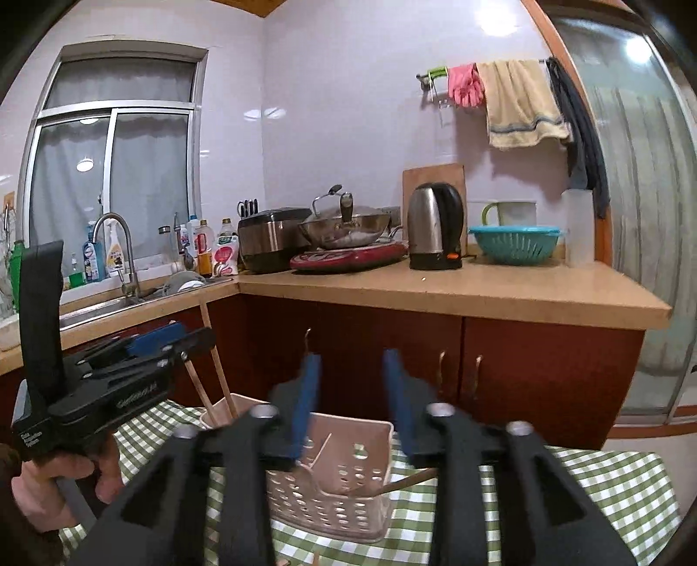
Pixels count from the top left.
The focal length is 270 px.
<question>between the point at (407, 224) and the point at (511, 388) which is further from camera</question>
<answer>The point at (407, 224).</answer>
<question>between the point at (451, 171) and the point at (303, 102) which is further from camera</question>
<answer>The point at (303, 102).</answer>
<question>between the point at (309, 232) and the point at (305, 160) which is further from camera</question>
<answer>The point at (305, 160).</answer>
